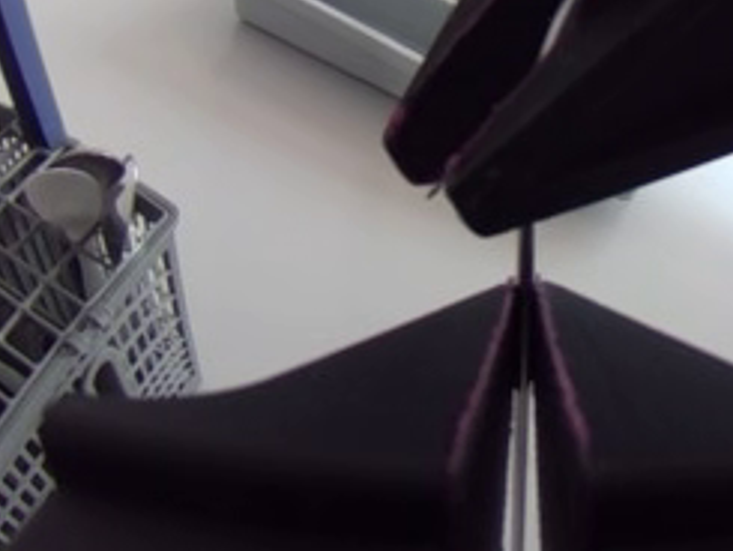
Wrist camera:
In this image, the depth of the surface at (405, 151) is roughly 12.2 cm.
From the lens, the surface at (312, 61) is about 49.3 cm away.
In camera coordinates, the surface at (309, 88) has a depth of 47.3 cm.
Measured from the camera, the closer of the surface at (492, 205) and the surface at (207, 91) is the surface at (492, 205).
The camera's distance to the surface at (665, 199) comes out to 43.7 cm.
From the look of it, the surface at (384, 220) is 40.3 cm from the camera.
